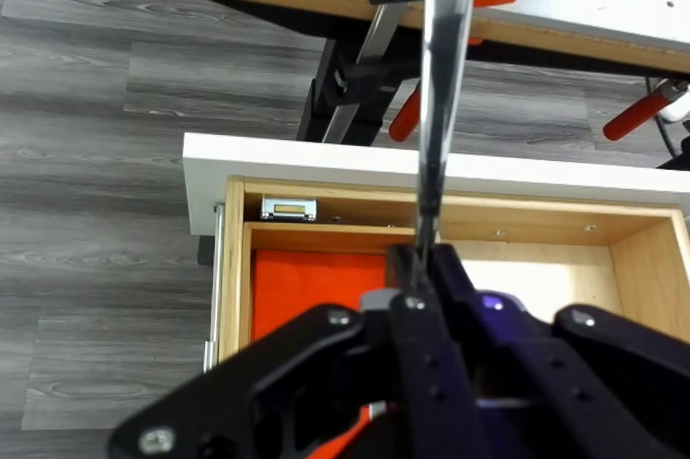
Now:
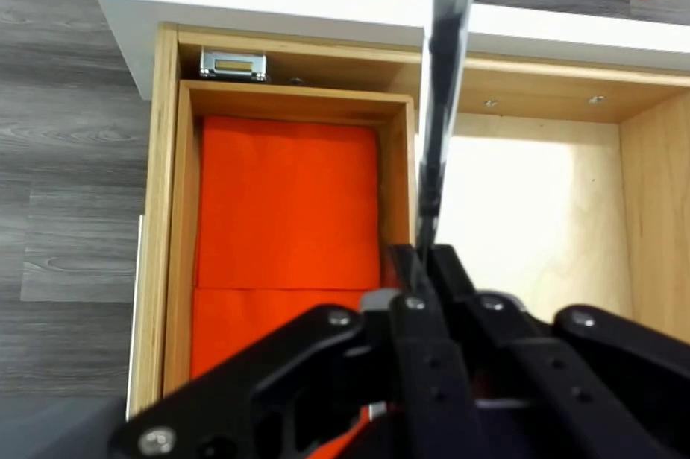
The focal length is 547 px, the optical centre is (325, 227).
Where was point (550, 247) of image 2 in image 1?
hidden
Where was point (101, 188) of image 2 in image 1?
[109, 310]
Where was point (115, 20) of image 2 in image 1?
[193, 174]
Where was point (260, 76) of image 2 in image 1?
[311, 217]
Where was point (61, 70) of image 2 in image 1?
[76, 199]
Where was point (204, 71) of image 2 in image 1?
[264, 215]
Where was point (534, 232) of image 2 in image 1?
hidden
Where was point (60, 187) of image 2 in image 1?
[69, 311]
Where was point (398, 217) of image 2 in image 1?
hidden
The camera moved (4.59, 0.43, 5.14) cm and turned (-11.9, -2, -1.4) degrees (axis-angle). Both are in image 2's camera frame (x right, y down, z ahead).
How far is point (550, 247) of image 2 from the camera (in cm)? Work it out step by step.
Same point in image 1: hidden, so can't triangulate
Depth by eye ≈ 43.9 cm
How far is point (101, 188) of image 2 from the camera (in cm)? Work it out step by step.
Same point in image 1: (109, 310)
Lens distortion: small
Without the rotation = (109, 310) rotated by (11.9, 2, 1.4) degrees = (132, 190)
Disparity in x = 132 − 101 = 31 px
Pixels from centre = 132 − 325 = -193 px
Depth = (focal length × move right − pixels from centre × move ahead) / disparity = (547 × 4.59 − (-193) × 5.14) / 31 = (2510.73 − (-992.02)) / 31 = 3502.75 / 31 = 113.0 cm
